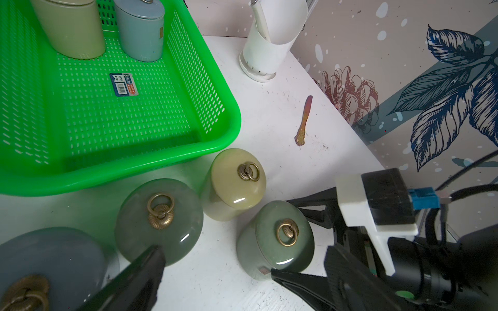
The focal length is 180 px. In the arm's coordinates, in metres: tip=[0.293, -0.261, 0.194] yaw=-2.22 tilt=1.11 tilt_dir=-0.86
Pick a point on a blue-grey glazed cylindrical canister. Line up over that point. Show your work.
Blue-grey glazed cylindrical canister: pixel (139, 14)
Where the gripper would land: (192, 267)
Gap right in the image ≈ -0.159 m
Gap up in the image ≈ 0.332 m
Image right, in the arm's axes = (cos(yaw), sin(yaw)) = (cos(-2.22), sin(-2.22)) = (-0.605, -0.797)
Image up, in the arm's axes = (-sin(yaw), cos(yaw)) = (0.797, -0.605)
Move = gap right × image right + gap up × image up = -0.159 × (-0.605, -0.797) + 0.332 × (0.797, -0.605) = (0.361, -0.074) m
Goal = tip + move = (0.293, -0.261) + (0.361, -0.074) = (0.654, -0.335) m
Length of the move = √(0.361² + (-0.074)²) = 0.369 m
Lined up before moving (within 0.02 m)? 0.369 ≥ 0.02, so no
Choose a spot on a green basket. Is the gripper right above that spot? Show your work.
Green basket: pixel (82, 137)
Where the gripper would land: (192, 267)
Gap right in the image ≈ -0.182 m
Gap up in the image ≈ 0.146 m
Image right, in the arm's axes = (cos(yaw), sin(yaw)) = (cos(-2.22), sin(-2.22)) = (-0.605, -0.797)
Image up, in the arm's axes = (-sin(yaw), cos(yaw)) = (0.797, -0.605)
Move = gap right × image right + gap up × image up = -0.182 × (-0.605, -0.797) + 0.146 × (0.797, -0.605) = (0.226, 0.057) m
Goal = tip + move = (0.293, -0.261) + (0.226, 0.057) = (0.519, -0.204) m
Length of the move = √(0.226² + 0.057²) = 0.233 m
Lined up (within 0.02 m)? 0.233 ≥ 0.02, so no
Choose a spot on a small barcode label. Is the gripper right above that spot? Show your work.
Small barcode label: pixel (122, 90)
Where the gripper would land: (192, 267)
Gap right in the image ≈ -0.165 m
Gap up in the image ≈ 0.246 m
Image right, in the arm's axes = (cos(yaw), sin(yaw)) = (cos(-2.22), sin(-2.22)) = (-0.605, -0.797)
Image up, in the arm's axes = (-sin(yaw), cos(yaw)) = (0.797, -0.605)
Move = gap right × image right + gap up × image up = -0.165 × (-0.605, -0.797) + 0.246 × (0.797, -0.605) = (0.296, -0.017) m
Goal = tip + move = (0.293, -0.261) + (0.296, -0.017) = (0.589, -0.278) m
Length of the move = √(0.296² + (-0.017)²) = 0.296 m
Lined up (within 0.02 m)? 0.296 ≥ 0.02, so no
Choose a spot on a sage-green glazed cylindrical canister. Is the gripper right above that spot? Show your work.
Sage-green glazed cylindrical canister: pixel (275, 242)
Where the gripper would land: (192, 267)
Gap right in the image ≈ 0.075 m
Gap up in the image ≈ 0.020 m
Image right, in the arm's axes = (cos(yaw), sin(yaw)) = (cos(-2.22), sin(-2.22)) = (-0.605, -0.797)
Image up, in the arm's axes = (-sin(yaw), cos(yaw)) = (0.797, -0.605)
Move = gap right × image right + gap up × image up = 0.075 × (-0.605, -0.797) + 0.020 × (0.797, -0.605) = (-0.029, -0.072) m
Goal = tip + move = (0.293, -0.261) + (-0.029, -0.072) = (0.264, -0.333) m
Length of the move = √((-0.029)² + (-0.072)²) = 0.078 m
Lined up (within 0.02 m)? 0.078 ≥ 0.02, so no
